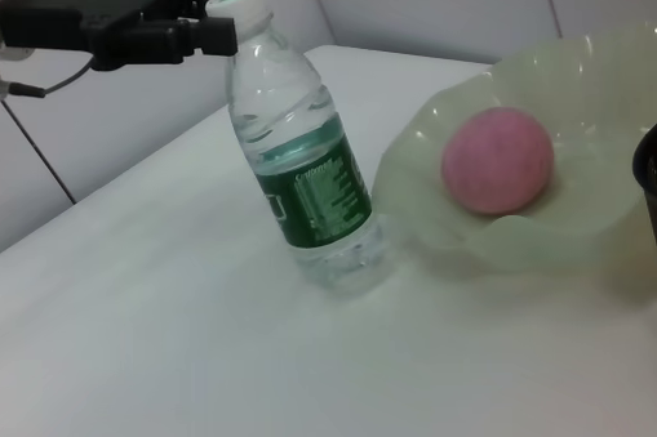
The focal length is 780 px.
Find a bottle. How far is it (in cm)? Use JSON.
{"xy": [285, 120], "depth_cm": 43.2}
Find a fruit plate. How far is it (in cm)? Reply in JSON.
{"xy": [595, 89], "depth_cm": 50.8}
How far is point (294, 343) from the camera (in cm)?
48.3
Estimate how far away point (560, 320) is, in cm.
40.1
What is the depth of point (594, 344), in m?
0.379
